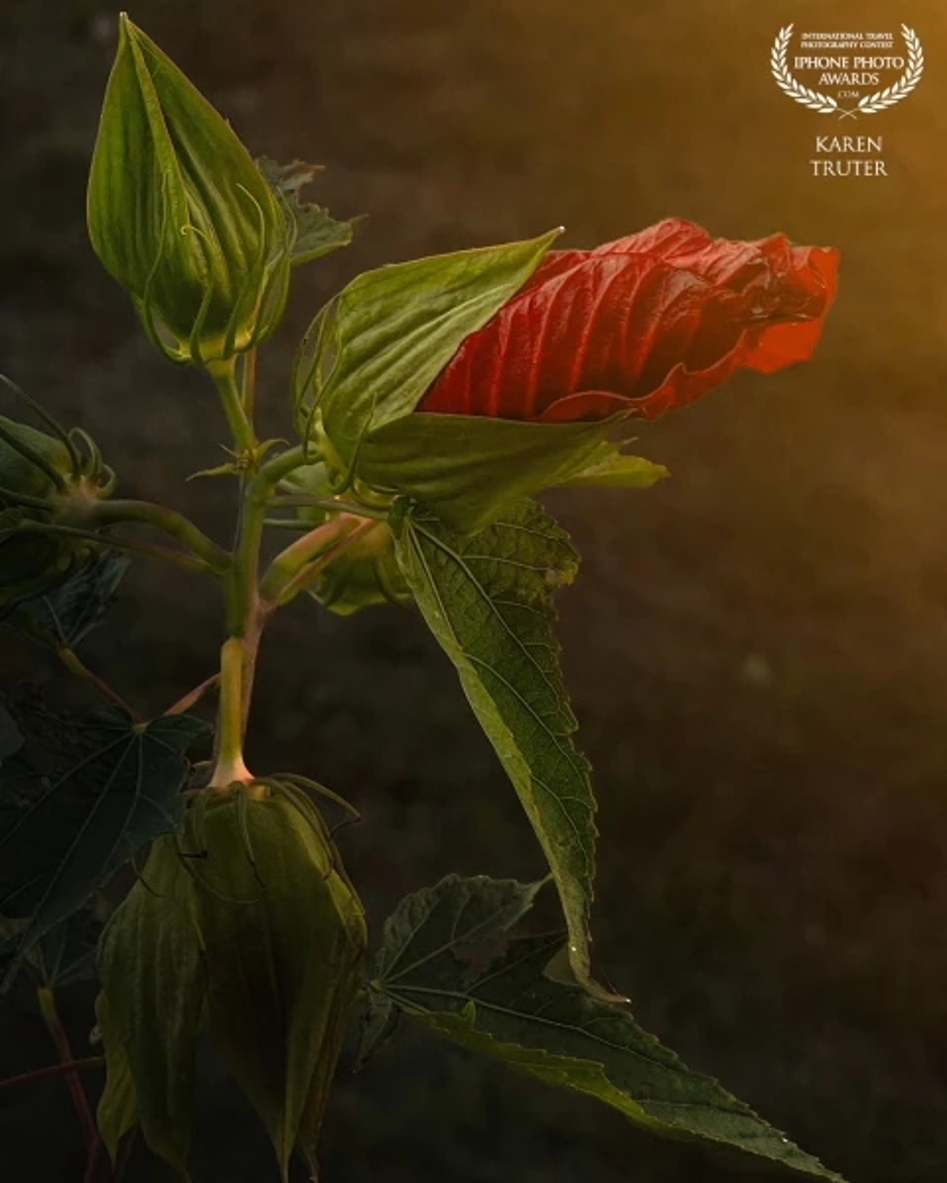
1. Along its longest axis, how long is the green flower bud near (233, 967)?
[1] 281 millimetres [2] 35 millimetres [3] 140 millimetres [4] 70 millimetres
[4] 70 millimetres
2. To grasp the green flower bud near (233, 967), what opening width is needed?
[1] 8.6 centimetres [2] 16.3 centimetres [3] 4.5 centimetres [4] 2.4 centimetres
[3] 4.5 centimetres
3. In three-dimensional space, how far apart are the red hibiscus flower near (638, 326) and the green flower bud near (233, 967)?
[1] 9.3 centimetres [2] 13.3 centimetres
[2] 13.3 centimetres
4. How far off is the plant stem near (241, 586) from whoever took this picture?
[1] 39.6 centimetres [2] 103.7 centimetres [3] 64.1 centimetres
[1] 39.6 centimetres
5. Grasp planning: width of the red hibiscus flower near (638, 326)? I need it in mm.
29 millimetres
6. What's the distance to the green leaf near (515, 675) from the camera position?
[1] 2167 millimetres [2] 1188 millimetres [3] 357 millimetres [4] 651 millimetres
[3] 357 millimetres
